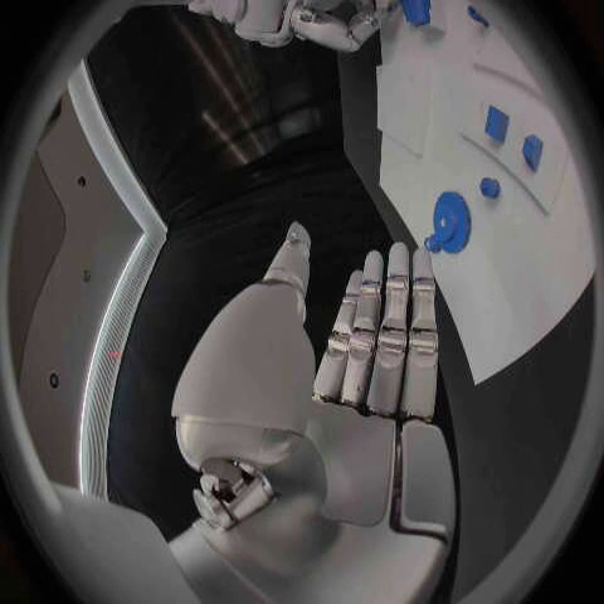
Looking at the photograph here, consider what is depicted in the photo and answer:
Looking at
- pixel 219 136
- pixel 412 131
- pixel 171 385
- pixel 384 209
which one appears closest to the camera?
pixel 412 131

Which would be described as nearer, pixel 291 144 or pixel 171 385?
pixel 171 385

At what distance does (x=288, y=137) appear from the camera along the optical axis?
3.398ft

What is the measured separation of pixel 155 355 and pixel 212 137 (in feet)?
4.32

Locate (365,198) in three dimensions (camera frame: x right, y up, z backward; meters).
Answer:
(0.415, 0.561, -1.022)

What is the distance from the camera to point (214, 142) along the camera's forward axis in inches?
39.46

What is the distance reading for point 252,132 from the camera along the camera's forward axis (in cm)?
99.0

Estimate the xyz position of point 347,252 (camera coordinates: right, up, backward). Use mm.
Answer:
(233, 212, -865)

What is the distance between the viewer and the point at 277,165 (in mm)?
1200

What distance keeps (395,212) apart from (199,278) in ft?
3.79

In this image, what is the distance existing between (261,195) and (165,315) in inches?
40.95

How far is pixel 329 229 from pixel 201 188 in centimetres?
122.9

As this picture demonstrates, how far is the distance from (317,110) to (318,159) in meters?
0.33

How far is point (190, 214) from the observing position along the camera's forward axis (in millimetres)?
1453

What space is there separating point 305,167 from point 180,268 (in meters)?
1.18

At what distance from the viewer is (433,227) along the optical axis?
0.18 meters

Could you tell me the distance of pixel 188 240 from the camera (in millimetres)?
1282

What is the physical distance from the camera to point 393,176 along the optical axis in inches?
9.78

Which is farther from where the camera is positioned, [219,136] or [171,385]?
[219,136]

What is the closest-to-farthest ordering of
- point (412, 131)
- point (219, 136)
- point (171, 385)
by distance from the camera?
1. point (412, 131)
2. point (171, 385)
3. point (219, 136)

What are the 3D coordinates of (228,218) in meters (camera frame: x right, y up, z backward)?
(-0.612, 0.551, -1.254)

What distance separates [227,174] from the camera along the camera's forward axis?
121.7cm

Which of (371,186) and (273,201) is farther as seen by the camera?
(273,201)
